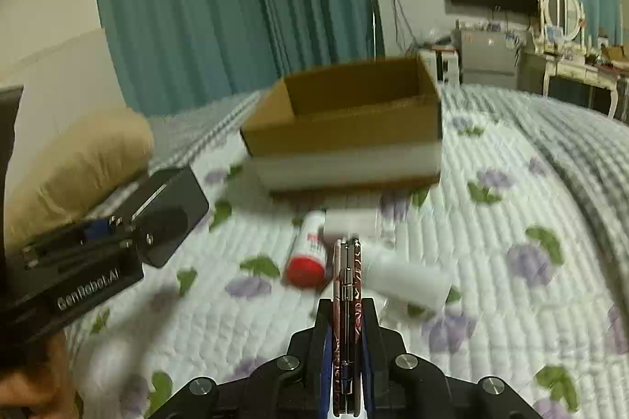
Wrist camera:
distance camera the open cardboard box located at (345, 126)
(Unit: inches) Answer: 10.7 inches
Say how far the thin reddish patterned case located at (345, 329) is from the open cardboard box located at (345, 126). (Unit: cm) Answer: 22.5 centimeters
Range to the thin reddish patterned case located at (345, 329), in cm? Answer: 9.4 centimeters
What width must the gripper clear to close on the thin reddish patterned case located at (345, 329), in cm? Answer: 1.0 centimeters
